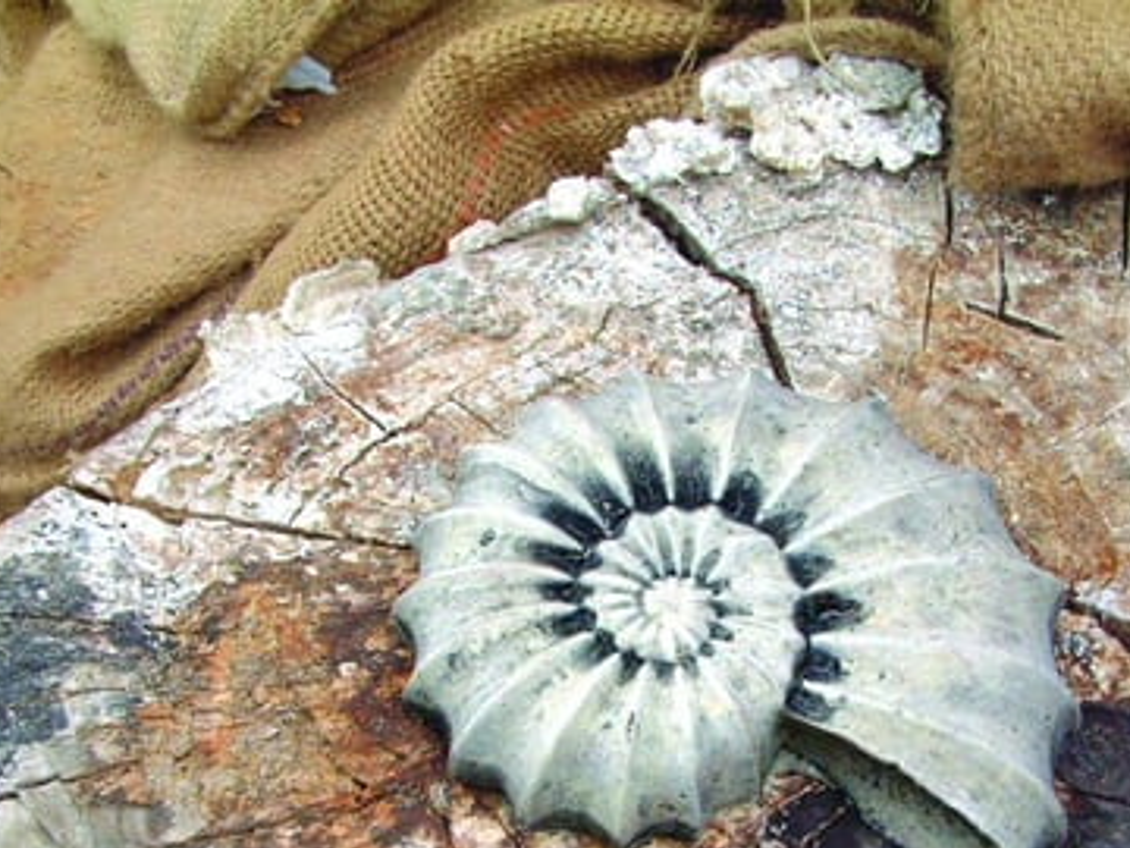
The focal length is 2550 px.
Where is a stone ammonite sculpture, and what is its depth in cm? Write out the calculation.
Position in the image: (742, 626)
Opposite edges: (422, 551), (1075, 714)
Span in pixels = sqrt((1075 - 422)**2 + (714 - 551)**2) = 673 px
True span ~ 34.0 cm
Distance from the camera = focal length * true span / span in pixels = 2550 * 34.0 / 673 = 128.8 cm
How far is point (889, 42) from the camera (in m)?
1.493
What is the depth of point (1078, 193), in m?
1.470
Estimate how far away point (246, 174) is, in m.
1.689
